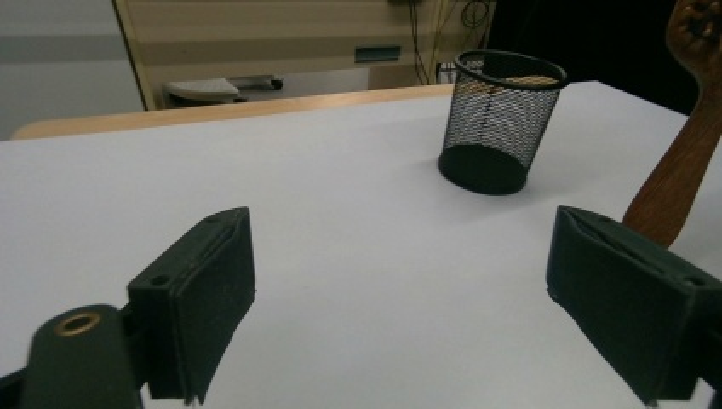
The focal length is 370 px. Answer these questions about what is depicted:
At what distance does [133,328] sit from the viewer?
0.206ft

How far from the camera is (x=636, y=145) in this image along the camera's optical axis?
41.7 centimetres

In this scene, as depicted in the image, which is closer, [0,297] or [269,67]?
[0,297]

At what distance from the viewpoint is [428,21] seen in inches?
60.14

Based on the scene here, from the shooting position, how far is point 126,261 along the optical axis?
0.754 ft

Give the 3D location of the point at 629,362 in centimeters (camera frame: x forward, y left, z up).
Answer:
(7.2, -5.3, -3.1)

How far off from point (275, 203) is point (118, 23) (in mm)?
1192

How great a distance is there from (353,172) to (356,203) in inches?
1.84

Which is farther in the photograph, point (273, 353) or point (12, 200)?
point (12, 200)

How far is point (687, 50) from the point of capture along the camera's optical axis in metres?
0.208

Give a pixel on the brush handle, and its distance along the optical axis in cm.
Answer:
(676, 183), 21.6 cm

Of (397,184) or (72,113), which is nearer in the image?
(397,184)

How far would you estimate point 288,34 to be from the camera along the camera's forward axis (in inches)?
54.26

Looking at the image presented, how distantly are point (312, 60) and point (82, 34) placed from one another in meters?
0.745

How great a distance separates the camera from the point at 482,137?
0.294 m

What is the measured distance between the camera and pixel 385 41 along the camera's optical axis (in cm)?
152.5

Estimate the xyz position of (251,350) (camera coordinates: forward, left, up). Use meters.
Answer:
(0.188, 0.056, -0.074)

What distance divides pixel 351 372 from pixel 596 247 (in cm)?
13.9
